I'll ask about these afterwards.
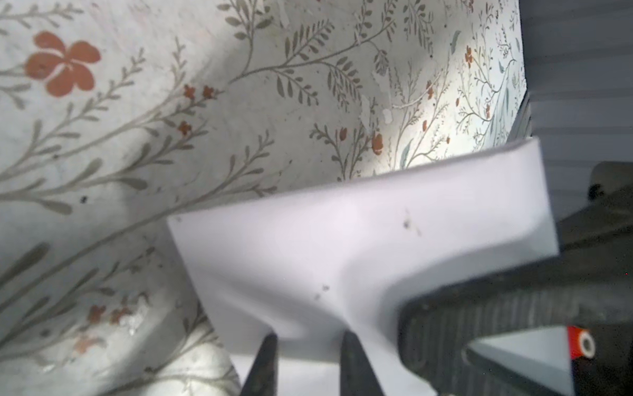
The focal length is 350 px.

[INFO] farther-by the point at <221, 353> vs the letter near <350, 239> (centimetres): 3
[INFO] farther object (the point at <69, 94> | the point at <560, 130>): point at <560, 130>
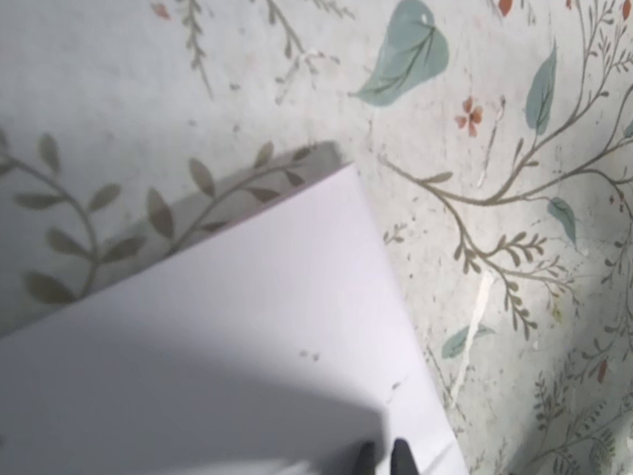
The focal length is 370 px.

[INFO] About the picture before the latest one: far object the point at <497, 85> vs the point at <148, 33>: point at <497, 85>
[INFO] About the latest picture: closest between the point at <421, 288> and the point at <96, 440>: point at <96, 440>
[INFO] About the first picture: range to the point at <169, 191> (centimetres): 10
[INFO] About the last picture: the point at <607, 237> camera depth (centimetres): 14
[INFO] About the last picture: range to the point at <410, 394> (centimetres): 10
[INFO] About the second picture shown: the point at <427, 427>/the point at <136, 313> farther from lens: point at <427, 427>
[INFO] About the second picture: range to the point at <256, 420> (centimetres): 8
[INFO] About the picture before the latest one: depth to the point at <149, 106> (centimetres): 9
